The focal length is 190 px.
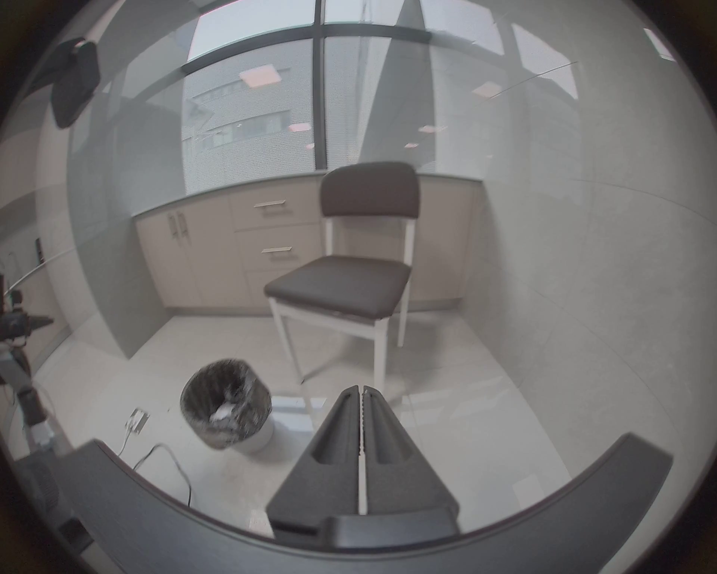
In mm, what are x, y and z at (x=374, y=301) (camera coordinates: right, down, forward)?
(35, 32, 424)

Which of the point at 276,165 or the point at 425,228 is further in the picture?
the point at 276,165

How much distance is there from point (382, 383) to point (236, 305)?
0.981 metres

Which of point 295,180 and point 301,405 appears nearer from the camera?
point 301,405

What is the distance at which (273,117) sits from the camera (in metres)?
0.981

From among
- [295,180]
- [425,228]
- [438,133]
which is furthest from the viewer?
[438,133]

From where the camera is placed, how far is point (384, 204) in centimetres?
65.7

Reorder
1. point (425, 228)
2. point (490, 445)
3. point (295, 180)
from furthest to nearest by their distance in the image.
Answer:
point (425, 228), point (295, 180), point (490, 445)

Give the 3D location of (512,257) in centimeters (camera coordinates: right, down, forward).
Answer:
(63.9, -12.0, 66.9)

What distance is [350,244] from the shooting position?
3.059ft

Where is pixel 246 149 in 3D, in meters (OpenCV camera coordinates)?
(-0.798, -0.970, 1.075)

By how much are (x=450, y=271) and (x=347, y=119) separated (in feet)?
3.849

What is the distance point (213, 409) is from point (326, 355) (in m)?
0.521

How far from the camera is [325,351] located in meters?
0.898

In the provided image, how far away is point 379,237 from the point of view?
92.3 cm

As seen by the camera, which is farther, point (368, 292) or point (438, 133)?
point (438, 133)

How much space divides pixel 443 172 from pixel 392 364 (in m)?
1.254

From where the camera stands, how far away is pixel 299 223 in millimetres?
868

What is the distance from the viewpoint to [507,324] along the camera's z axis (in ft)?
2.332

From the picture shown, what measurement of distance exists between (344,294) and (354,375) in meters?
0.471

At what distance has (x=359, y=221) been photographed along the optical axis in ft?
2.926

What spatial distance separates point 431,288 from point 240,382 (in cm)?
99.2

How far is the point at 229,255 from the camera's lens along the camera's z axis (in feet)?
2.999
